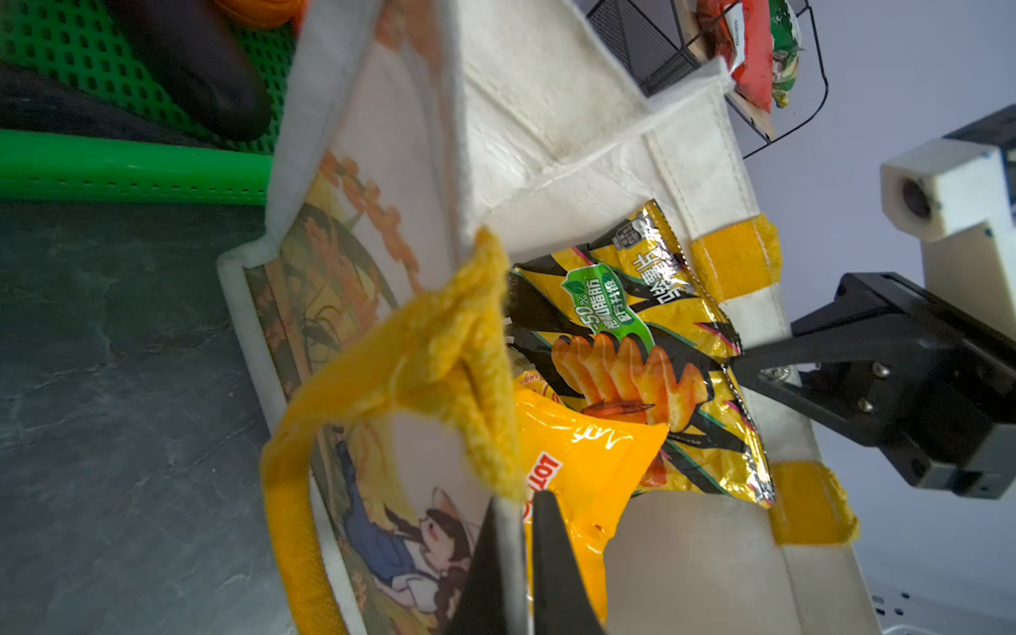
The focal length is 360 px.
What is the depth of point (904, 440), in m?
0.170
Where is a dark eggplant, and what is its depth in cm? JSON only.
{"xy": [178, 34], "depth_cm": 19.0}
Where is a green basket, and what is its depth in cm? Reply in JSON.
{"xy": [90, 49], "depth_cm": 19.8}
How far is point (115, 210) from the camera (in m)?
0.201
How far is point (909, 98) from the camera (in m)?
0.497
